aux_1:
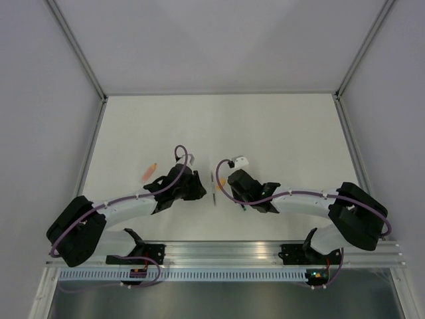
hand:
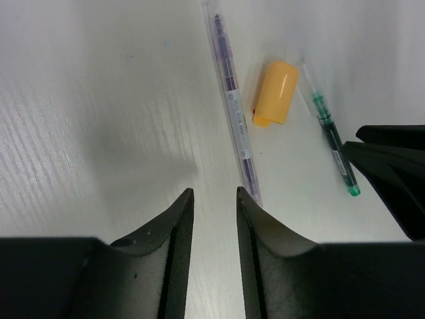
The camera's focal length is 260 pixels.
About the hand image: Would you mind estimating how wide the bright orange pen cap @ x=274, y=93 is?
About 0.9 inches
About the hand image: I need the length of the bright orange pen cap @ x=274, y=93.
About 1.8 inches
